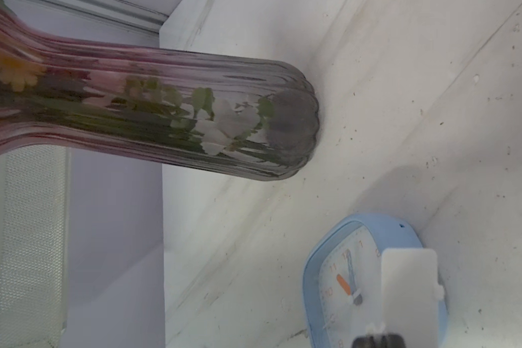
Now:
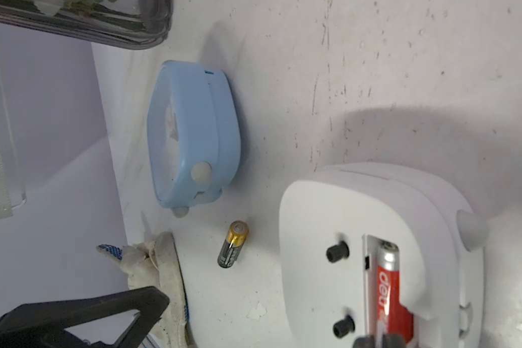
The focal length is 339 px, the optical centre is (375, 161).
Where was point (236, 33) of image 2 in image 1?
[436, 185]
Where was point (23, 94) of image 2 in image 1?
[86, 206]
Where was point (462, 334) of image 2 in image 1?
out of view
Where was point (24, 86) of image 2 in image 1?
[88, 197]
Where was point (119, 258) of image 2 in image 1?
out of view
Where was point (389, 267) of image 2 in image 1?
out of view
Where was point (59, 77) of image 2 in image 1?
[123, 187]
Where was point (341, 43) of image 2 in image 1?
out of view
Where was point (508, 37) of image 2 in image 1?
out of view
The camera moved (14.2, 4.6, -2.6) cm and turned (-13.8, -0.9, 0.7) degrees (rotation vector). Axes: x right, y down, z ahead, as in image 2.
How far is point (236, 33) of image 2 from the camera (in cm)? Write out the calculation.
Match in image 1: (436, 185)
Lens distortion: small, but non-square pixels can throw off triangulation
Estimated depth ≈ 24.2 cm
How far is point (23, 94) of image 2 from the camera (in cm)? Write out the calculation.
Match in image 1: (86, 206)
Lens distortion: small
Without the rotation = (86, 206) rotated by (13.8, 0.9, -0.7) degrees = (96, 127)
Disparity in x = 96 − 23 = 73 px
Pixels from centre = 96 − 375 = -279 px
Depth = (focal length × move right − pixels from centre × move ahead) ÷ disparity = (339 × 14.2 − (-279) × (-2.6)) ÷ 73 = (4813.8 − 725.4) ÷ 73 = 4088.4 ÷ 73 = 56.0 cm
